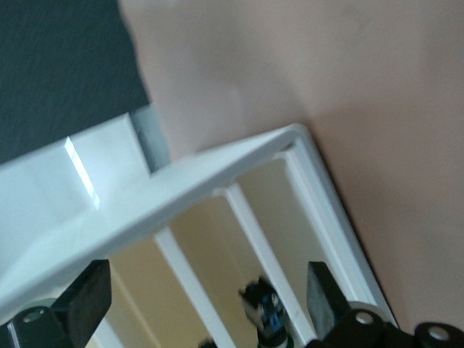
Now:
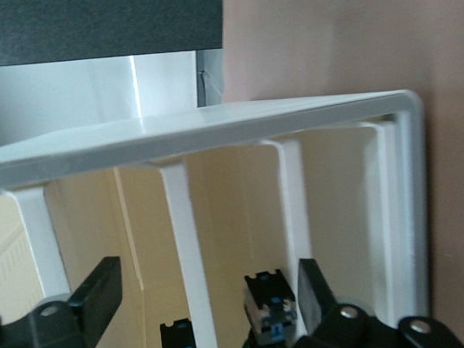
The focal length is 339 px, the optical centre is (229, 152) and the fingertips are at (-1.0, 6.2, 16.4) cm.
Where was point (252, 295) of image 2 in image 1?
[247, 302]
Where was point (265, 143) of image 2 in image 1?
[216, 192]
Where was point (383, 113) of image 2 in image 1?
[285, 144]
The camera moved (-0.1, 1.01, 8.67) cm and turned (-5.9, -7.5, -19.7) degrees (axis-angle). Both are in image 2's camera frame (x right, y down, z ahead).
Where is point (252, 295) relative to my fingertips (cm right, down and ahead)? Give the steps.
Same point in image 1: (247, 302)
Lens distortion: small
Without the rotation = (247, 302) rotated by (5.9, 7.5, 19.7) degrees = (245, 268)
Shift in y = 268 - 295 = -27 px
Pixels from centre = 268 - 152 = 116 px
Depth = (focal length * move down - pixels from centre * move ahead) / shift = (339 * 1.01 - 116 * 8.67) / (-27) = (342.39 - 1005.72) / (-27) = -663.33 / (-27) = 24.6 cm
Right of the camera = (x - centre x) * depth / focal length = (252 - 229) * 24.6 / 339 = 1.7 cm
Down from the camera = (y - centre y) * depth / focal length = (295 - 152) * 24.6 / 339 = 10.4 cm
From the fingertips = (right, down, depth) - fingertips = (1.7, 10.4, 24.6) - (-1.0, 6.2, 16.4) = (2.7, 4.2, 8.2) cm
Would the fingertips close on that exact spot? no
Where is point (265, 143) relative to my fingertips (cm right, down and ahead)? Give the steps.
Same point in image 1: (216, 192)
Lens distortion: small
Without the rotation = (216, 192) rotated by (5.9, 7.5, 19.7) degrees = (253, 158)
Shift in y = 158 - 143 = 15 px
Pixels from centre = 158 - 152 = 6 px
Depth = (focal length * move down - pixels from centre * move ahead) / shift = (339 * 1.01 - 6 * 8.67) / 15 = (342.39 - 52.02) / 15 = 290.37 / 15 = 19.4 cm
Right of the camera = (x - centre x) * depth / focal length = (265 - 229) * 19.4 / 339 = 2.1 cm
Down from the camera = (y - centre y) * depth / focal length = (143 - 152) * 19.4 / 339 = -0.5 cm
From the fingertips = (right, down, depth) - fingertips = (2.1, -0.5, 19.4) - (-1.0, 6.2, 16.4) = (3.1, -6.7, 3.0) cm
Would the fingertips close on that exact spot? no
